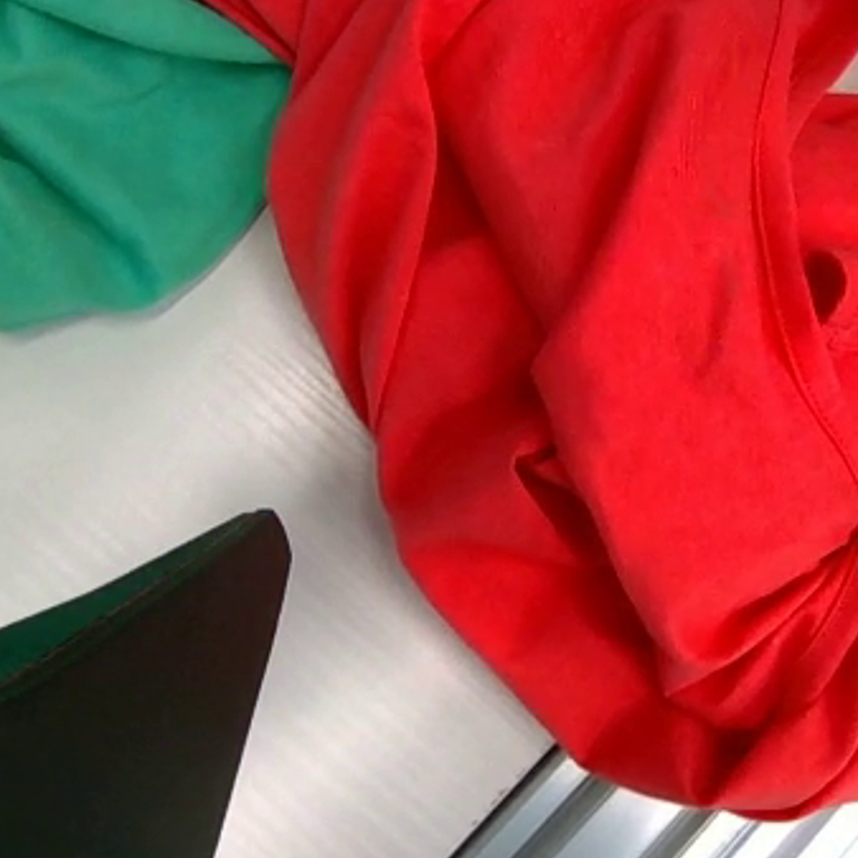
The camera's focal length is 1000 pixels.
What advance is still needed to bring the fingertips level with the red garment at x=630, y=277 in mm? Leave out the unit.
95
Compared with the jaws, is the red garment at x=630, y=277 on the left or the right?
right
